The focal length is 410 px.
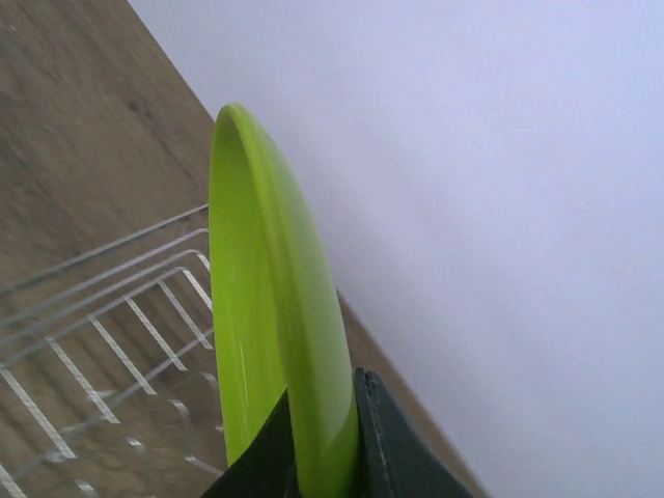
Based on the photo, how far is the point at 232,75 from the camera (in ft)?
1.54

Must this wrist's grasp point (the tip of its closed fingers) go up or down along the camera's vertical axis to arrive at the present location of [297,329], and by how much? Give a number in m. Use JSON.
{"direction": "up", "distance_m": 0.023}

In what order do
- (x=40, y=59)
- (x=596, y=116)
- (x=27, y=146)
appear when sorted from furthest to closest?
(x=40, y=59)
(x=27, y=146)
(x=596, y=116)

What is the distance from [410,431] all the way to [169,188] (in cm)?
41.4

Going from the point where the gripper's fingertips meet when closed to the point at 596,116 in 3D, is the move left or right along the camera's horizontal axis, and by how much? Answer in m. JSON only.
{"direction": "right", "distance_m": 0.205}

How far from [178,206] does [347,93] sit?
0.685 feet

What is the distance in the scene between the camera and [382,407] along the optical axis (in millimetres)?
72

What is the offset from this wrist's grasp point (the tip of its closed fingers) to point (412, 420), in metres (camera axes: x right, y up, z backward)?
(0.102, -0.182, -0.414)

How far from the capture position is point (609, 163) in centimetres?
31.9

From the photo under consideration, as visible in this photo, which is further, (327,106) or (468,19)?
(327,106)

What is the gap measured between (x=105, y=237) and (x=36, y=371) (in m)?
0.12

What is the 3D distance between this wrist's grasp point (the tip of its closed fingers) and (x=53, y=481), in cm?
27.7

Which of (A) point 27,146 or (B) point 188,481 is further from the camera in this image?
(A) point 27,146

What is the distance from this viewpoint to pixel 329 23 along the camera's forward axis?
387mm

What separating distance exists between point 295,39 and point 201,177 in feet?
0.59

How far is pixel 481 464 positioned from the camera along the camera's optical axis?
1.737 ft

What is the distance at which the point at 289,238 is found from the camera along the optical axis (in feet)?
0.21

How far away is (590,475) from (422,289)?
281 millimetres

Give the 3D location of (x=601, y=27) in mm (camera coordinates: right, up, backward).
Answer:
(195, 159, -288)

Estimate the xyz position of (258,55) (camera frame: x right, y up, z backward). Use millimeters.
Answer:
(-78, 212, -442)

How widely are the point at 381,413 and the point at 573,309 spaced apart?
0.39 meters

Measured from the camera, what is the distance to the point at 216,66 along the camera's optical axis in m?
0.48

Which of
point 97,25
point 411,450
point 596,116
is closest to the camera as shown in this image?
point 411,450

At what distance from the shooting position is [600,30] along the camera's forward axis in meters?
0.29

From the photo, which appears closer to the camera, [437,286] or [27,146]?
[27,146]

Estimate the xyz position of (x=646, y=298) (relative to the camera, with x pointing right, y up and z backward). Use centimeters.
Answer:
(27.3, -4.3, -34.5)

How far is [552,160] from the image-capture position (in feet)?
1.11
